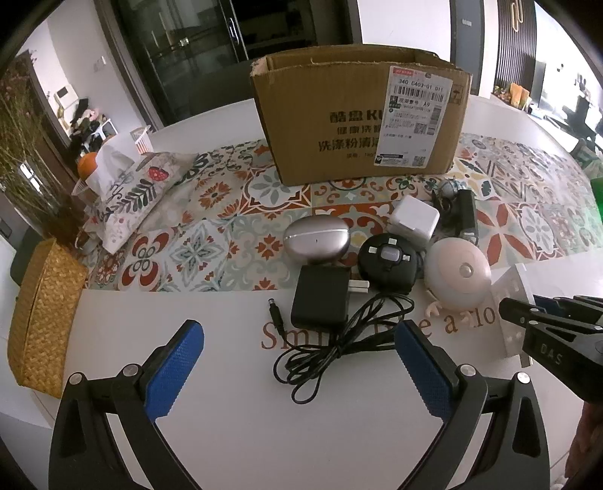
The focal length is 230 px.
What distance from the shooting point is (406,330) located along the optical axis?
9.6 centimetres

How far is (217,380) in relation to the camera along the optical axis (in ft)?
0.585

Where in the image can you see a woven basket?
(41, 320)

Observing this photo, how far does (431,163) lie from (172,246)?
1.170 feet

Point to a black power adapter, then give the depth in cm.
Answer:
(320,296), 17.6 cm

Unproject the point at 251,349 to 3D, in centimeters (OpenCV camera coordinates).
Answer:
(-4.1, 8.2, 19.0)

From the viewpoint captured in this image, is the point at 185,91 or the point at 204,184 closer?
the point at 204,184

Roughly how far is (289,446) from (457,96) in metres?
0.373

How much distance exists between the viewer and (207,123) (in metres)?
0.510

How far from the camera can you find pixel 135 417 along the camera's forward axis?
0.042m

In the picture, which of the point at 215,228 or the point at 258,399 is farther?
the point at 215,228

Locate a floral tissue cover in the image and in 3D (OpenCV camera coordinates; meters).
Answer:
[132, 196], at (-0.262, -0.094, 0.286)

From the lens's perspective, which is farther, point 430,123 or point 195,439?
point 430,123

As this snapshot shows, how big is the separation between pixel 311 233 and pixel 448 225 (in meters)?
0.151

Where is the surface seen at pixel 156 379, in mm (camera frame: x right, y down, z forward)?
(-51, 44, 63)

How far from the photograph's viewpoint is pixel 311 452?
0.135 m

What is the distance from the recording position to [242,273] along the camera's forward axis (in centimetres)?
23.4

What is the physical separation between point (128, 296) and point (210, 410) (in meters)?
0.190

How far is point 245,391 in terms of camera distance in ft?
0.559

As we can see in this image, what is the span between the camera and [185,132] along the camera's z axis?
514mm
